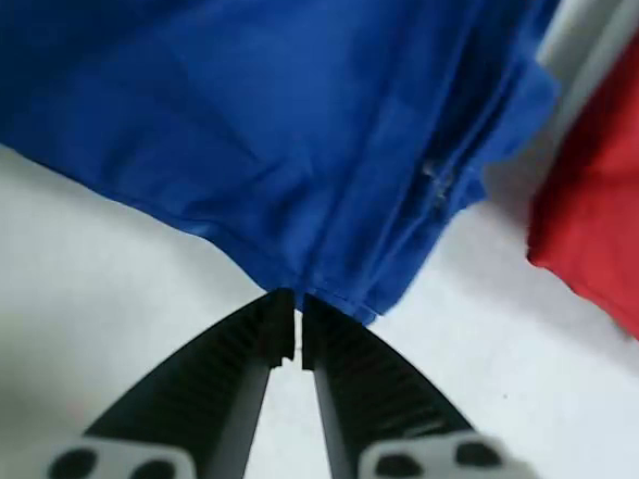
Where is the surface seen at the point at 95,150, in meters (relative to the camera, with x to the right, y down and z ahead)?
(-0.081, -0.032, 0.177)

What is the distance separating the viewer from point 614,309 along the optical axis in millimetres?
174

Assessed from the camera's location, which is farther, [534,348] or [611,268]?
[534,348]

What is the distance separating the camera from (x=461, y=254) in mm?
198

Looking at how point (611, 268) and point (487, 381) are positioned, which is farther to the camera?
point (487, 381)

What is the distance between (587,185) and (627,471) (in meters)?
0.142

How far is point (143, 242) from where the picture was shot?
18.5 cm

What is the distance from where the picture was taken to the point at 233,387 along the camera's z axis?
0.095 metres

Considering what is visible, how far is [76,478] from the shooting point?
0.229 ft

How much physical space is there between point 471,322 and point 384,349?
0.348 ft

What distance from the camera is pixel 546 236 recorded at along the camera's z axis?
0.167 meters

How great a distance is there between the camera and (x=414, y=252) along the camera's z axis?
7.20 inches

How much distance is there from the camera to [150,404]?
0.291ft

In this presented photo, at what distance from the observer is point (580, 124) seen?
17.1 centimetres

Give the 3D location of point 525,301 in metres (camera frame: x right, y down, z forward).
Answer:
(0.085, 0.026, 0.203)

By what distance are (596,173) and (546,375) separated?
0.302 ft

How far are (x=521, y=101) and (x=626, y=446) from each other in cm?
16.2

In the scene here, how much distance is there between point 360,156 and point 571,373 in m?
0.129

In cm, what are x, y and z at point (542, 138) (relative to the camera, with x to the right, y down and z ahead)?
(8.9, -4.0, 19.5)

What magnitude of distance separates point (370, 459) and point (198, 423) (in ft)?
0.100

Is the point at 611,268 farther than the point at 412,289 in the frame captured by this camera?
No
